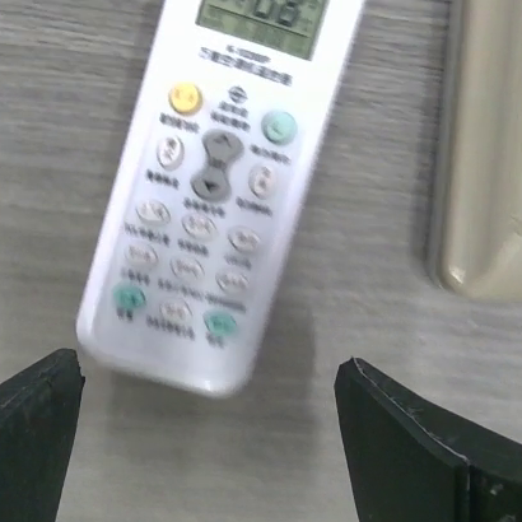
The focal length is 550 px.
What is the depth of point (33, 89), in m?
0.159
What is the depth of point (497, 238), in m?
0.149
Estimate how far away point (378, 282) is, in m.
0.170
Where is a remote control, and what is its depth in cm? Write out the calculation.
Pixel: (247, 60)
Edges: (124, 149), (301, 204)
Span in the image = sqrt((301 - 124)^2 + (204 - 149)^2) = 185 px
Physical span: about 4.9 cm
Depth = focal length * physical span / span in the image = 550 * 4.9 / 185 = 14.6 cm
